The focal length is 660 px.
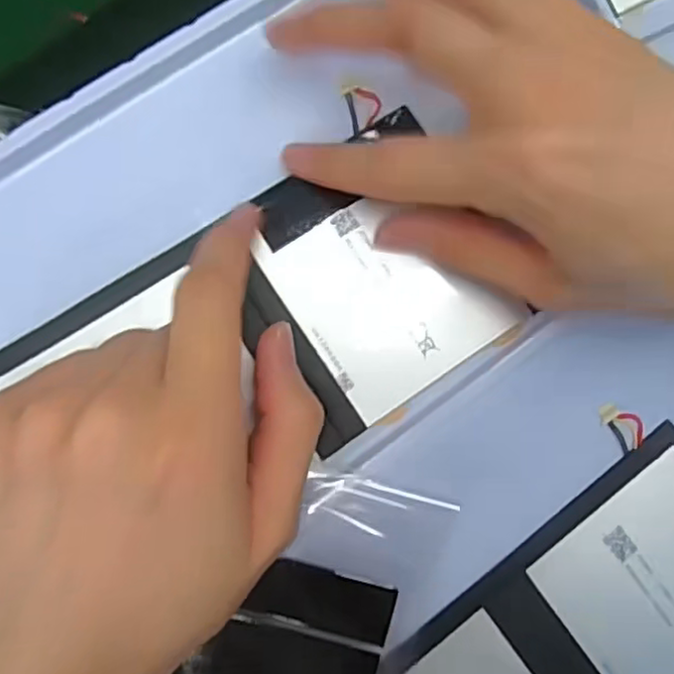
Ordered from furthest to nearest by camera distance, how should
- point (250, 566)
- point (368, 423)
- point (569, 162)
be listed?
1. point (368, 423)
2. point (250, 566)
3. point (569, 162)

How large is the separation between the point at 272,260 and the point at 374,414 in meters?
0.066

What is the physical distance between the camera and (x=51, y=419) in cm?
17.9

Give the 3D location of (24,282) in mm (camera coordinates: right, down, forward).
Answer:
(-106, -19, 247)

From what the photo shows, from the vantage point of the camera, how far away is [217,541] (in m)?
0.188

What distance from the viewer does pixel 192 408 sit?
0.184 meters

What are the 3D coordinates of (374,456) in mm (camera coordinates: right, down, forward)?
(14, 42, 234)

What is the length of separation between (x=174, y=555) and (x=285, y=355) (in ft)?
0.215

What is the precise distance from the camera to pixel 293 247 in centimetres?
24.0

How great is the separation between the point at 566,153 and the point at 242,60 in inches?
5.06

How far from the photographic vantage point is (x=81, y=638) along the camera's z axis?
0.608 feet

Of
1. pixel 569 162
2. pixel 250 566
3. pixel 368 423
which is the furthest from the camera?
pixel 368 423

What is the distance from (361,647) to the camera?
224mm

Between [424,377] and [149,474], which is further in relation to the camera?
[424,377]

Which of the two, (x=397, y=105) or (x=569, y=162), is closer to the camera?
(x=569, y=162)

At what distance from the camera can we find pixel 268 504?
0.201 meters

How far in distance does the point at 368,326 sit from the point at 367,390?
0.023 metres

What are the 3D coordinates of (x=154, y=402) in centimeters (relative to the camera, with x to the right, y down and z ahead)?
(-4.6, 1.7, 17.9)

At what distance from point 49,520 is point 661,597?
203mm

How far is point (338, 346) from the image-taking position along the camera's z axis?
23.8 cm

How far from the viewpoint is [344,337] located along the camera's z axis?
238 millimetres

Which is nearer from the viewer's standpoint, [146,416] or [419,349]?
[146,416]

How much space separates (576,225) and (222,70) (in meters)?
0.141
